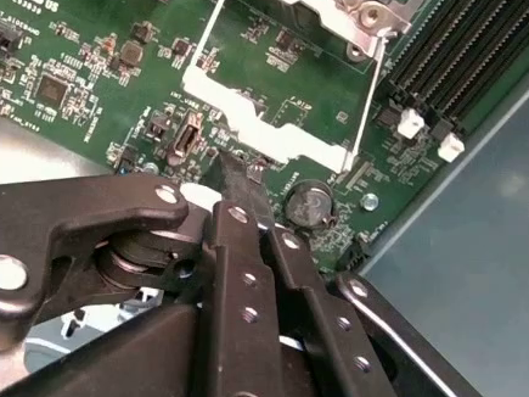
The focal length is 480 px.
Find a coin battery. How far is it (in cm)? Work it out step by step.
Pixel: (307, 203)
Opposite edges: (283, 205), (333, 205)
Size in the image = 333 - 283 = 50 px
Actual size: about 2.2 cm
Depth = focal length * actual size / size in the image = 480 * 2.2 / 50 = 21.1 cm
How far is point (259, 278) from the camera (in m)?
0.095
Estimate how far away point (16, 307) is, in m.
0.066
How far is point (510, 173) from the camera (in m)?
0.177
